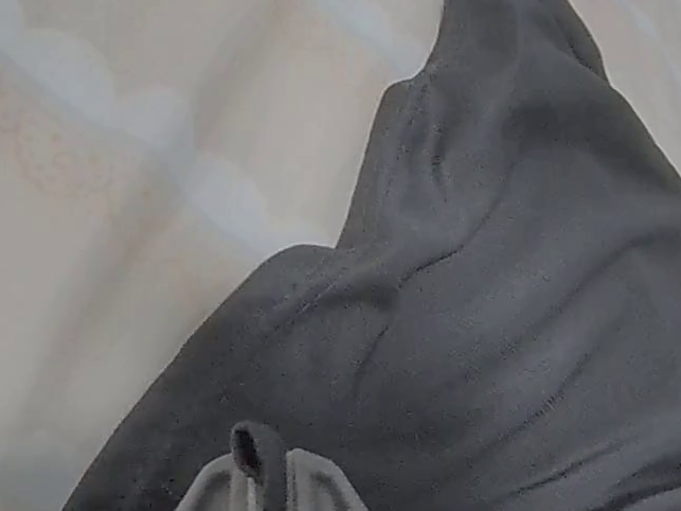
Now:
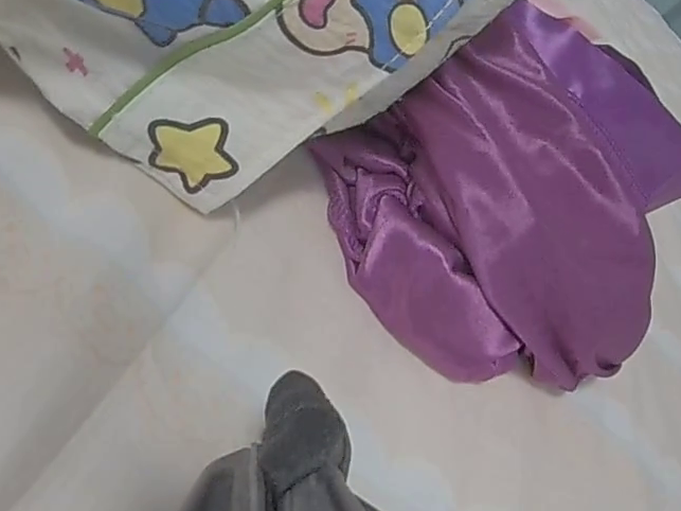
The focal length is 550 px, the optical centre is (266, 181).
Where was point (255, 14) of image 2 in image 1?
out of view
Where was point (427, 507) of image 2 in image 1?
hidden
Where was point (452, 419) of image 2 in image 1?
out of view
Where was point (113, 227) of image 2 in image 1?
out of view
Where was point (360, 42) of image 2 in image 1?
out of view
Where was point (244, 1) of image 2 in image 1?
out of view
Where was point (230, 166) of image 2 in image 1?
out of view
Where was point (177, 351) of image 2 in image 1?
out of view
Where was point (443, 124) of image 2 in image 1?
out of view
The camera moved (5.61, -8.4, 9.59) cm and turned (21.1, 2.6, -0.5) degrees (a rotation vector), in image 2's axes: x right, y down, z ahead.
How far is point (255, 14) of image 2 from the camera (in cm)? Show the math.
Match in image 1: out of view, so can't triangulate
Estimated depth ≈ 12.1 cm
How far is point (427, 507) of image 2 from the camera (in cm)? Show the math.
Match in image 1: hidden, so can't triangulate
Estimated depth ≈ 13.7 cm
